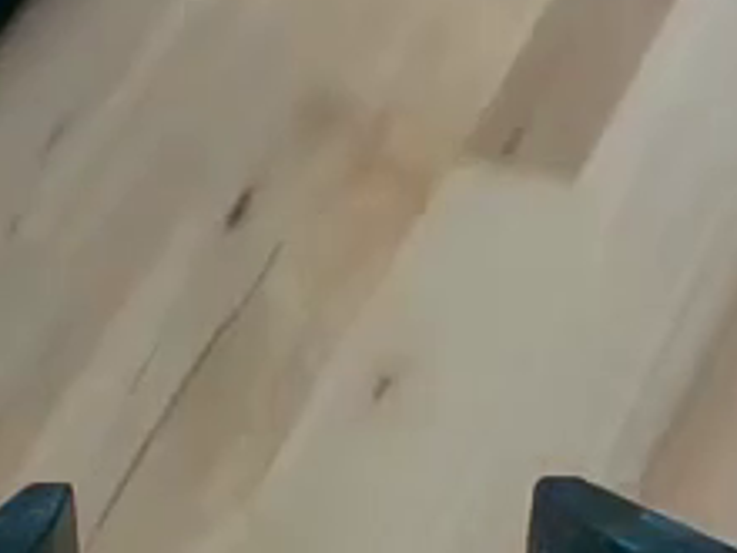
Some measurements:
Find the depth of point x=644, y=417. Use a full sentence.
From where the picture was taken, point x=644, y=417 is about 30.8 cm away.
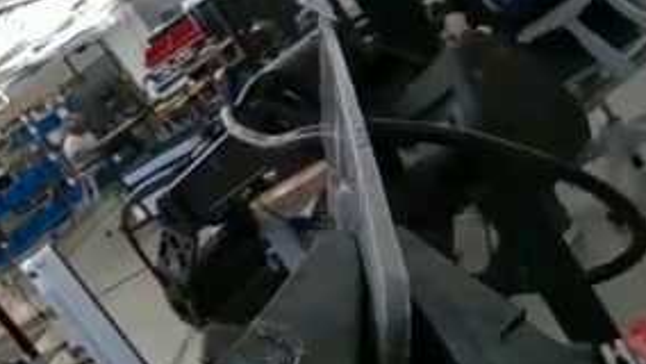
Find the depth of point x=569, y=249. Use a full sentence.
From where the picture was taken, point x=569, y=249 is about 61.9 cm away.
